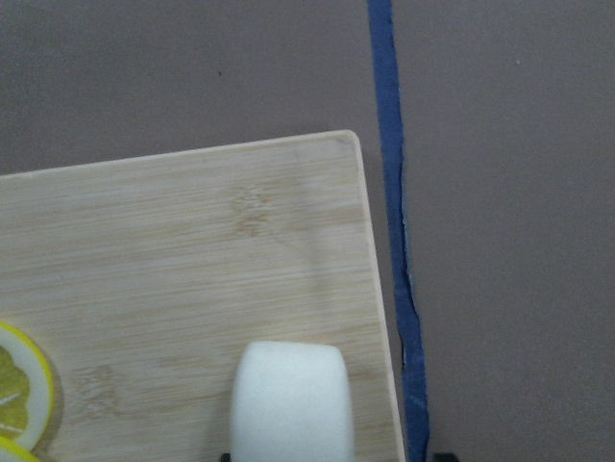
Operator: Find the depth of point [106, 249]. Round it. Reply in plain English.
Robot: Approximately 6in.
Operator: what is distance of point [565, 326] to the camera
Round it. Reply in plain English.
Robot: Roughly 7in from the viewpoint.
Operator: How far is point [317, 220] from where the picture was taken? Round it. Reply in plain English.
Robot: Close to 6in.
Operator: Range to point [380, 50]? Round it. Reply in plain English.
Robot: Maybe 7in.
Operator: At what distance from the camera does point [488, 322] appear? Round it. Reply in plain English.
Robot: Depth: 7in.
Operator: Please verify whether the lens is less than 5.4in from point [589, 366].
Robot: No
